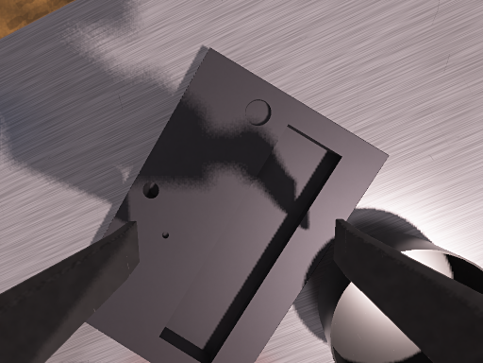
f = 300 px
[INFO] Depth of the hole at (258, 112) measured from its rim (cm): 0.4cm
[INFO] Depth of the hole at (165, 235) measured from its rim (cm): 0.3cm
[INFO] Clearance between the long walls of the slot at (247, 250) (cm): 4.0cm
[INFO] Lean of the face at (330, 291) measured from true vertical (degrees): 1°
